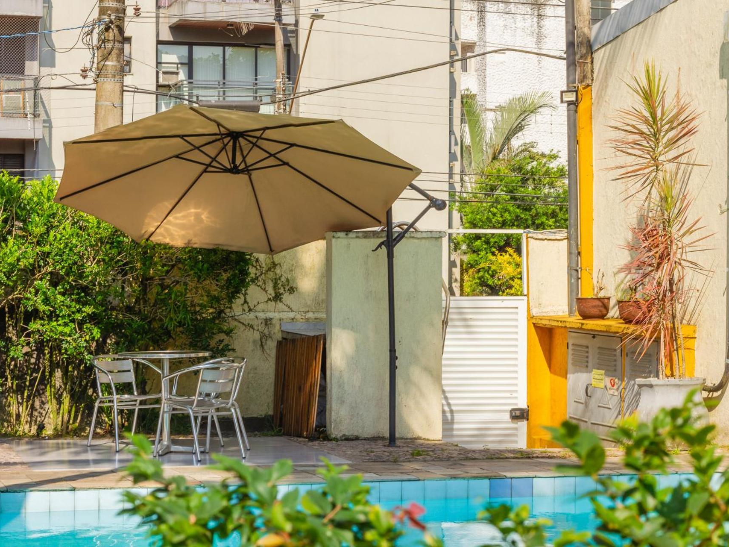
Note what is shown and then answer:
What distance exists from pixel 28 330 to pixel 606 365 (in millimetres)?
6459

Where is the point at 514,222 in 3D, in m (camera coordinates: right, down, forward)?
(4.18, -1.44, 25.44)

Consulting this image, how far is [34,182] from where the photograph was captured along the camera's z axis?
8.02m

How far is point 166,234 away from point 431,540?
6.48 metres

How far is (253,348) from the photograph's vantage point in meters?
9.59

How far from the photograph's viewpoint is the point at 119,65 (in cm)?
900

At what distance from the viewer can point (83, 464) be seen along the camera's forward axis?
22.1 feet

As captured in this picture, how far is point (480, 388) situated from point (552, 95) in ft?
78.8

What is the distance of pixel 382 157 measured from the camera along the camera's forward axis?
7.21 meters

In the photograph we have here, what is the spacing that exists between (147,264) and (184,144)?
1.36 metres

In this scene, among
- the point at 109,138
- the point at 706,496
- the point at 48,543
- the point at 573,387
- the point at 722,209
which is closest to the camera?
the point at 706,496

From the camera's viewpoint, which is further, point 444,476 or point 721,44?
point 721,44

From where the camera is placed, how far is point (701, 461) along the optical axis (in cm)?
192

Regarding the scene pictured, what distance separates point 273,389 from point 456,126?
20.3 metres

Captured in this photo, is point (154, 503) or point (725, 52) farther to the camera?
point (725, 52)

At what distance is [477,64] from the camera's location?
113 feet

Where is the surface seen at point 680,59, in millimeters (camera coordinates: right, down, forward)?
(3209, -2175, 9297)

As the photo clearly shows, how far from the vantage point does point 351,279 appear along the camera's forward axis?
8390mm

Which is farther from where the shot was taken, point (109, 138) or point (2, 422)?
point (2, 422)

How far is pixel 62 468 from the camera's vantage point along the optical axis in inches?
257

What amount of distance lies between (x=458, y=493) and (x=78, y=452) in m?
3.22

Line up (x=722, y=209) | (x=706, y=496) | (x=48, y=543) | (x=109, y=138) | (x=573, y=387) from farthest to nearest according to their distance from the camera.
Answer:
1. (x=573, y=387)
2. (x=722, y=209)
3. (x=109, y=138)
4. (x=48, y=543)
5. (x=706, y=496)

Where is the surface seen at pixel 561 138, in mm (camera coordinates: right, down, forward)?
(7572, -5189, 35057)
